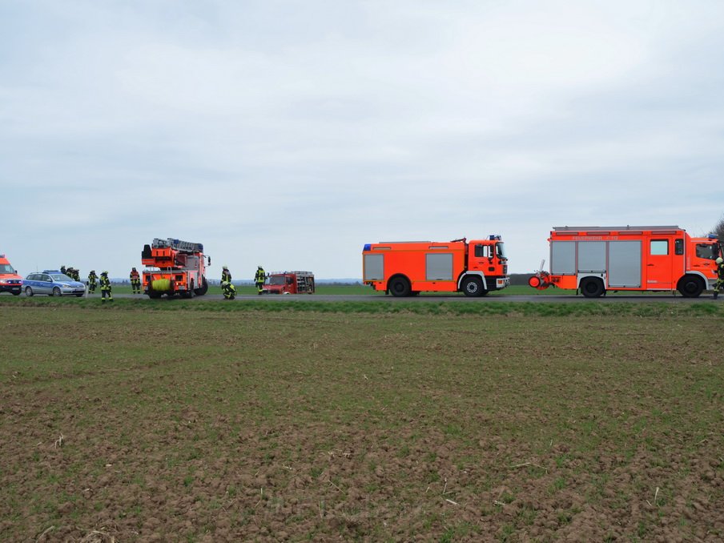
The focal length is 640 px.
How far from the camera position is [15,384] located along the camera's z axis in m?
10.6

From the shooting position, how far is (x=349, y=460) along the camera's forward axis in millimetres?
6620

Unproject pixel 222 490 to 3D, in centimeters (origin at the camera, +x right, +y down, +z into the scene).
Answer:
(-129, 201, 589)

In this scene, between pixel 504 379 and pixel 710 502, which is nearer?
pixel 710 502

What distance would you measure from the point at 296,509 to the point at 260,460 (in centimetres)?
127

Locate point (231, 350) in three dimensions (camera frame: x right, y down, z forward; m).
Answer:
(-3.01, 1.81, 14.73)

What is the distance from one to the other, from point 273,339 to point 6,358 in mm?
6080

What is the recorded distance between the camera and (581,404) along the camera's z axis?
355 inches

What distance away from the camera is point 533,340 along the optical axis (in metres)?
15.4

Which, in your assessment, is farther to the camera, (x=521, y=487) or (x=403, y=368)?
(x=403, y=368)

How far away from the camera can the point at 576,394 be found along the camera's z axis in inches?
379

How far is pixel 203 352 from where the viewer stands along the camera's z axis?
1436 cm

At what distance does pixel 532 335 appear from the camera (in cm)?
1631

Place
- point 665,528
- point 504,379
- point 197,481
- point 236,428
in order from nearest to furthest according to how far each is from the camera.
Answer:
point 665,528
point 197,481
point 236,428
point 504,379

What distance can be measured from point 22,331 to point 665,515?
18.5m

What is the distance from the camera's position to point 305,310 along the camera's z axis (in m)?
25.2

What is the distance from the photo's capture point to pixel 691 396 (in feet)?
30.9

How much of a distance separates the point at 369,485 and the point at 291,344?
973 centimetres

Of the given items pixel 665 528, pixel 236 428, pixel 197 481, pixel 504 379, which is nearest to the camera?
pixel 665 528

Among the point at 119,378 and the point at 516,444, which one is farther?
the point at 119,378

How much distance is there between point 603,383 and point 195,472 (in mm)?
6888

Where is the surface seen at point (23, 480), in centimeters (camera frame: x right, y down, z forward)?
(-323, 199, 608)

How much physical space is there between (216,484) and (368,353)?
8.10m
